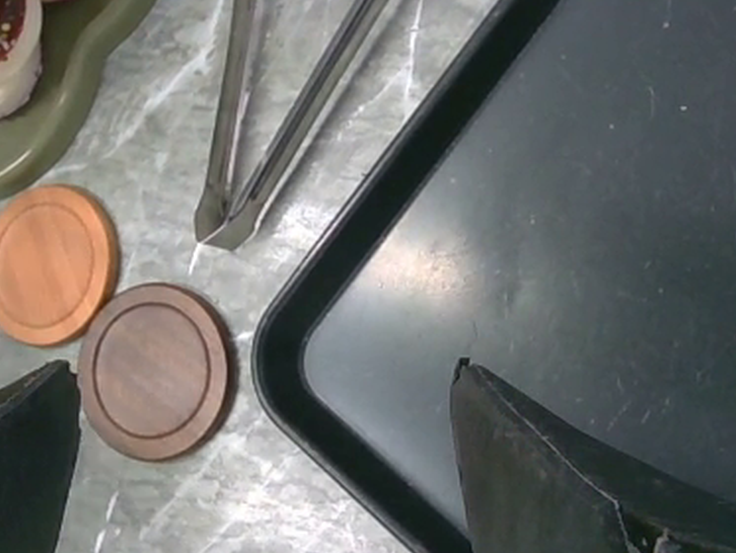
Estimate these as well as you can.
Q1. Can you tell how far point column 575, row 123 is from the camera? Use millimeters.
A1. It's roughly 347mm from the lens.

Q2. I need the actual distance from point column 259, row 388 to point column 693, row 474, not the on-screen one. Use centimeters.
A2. 18.2cm or so.

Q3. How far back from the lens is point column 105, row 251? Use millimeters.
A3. It's 400mm away.

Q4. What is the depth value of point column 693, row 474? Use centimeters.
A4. Roughly 31.8cm.

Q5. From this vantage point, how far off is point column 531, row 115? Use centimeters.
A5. I'd estimate 35.2cm.

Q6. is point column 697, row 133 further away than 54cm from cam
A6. no

